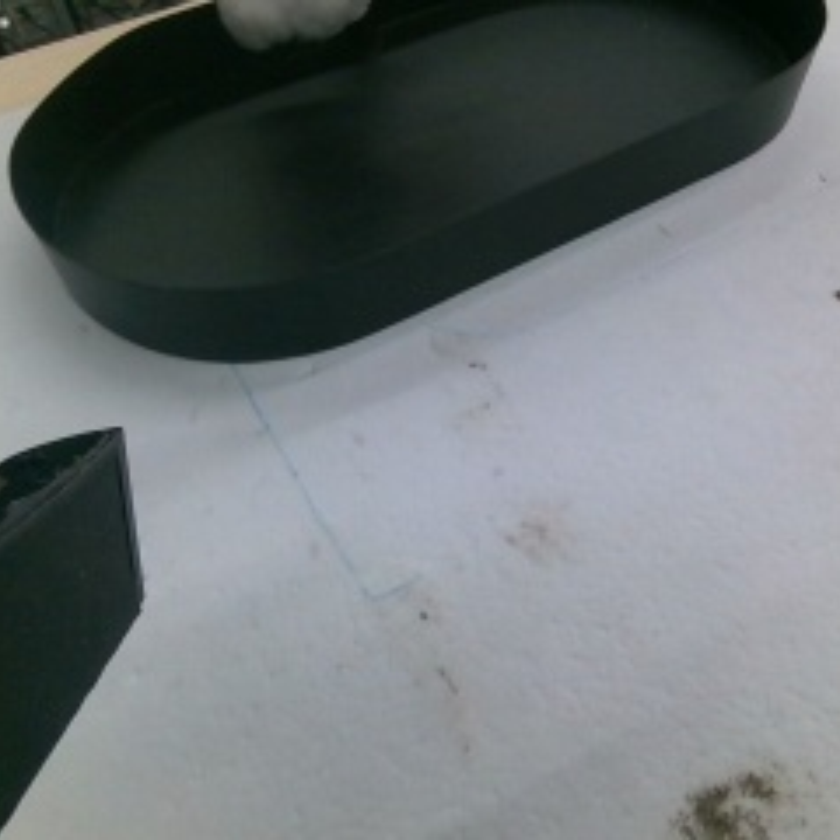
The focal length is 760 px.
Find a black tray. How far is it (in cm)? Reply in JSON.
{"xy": [271, 197], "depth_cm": 26.3}
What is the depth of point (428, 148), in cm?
27.7
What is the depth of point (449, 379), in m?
0.22
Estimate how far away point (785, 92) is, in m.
0.26
